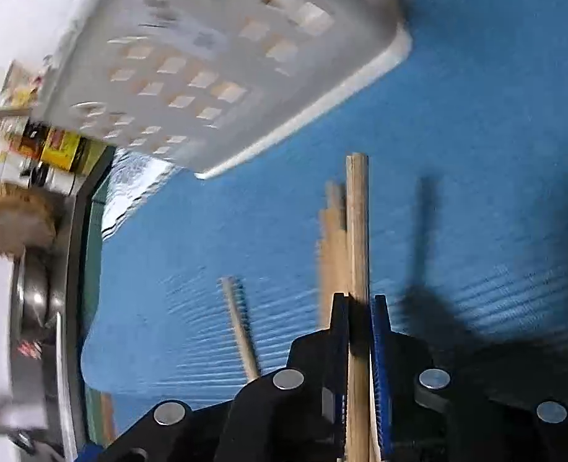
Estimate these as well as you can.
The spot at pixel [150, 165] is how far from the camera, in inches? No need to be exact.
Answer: approx. 16 in
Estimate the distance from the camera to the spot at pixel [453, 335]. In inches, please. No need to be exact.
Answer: approx. 5 in
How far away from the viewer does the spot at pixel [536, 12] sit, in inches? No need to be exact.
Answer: approx. 5 in
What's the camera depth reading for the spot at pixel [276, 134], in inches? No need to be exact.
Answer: approx. 9 in
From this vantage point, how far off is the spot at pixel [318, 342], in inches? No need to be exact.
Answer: approx. 4 in
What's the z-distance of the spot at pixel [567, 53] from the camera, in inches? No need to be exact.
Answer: approx. 4 in
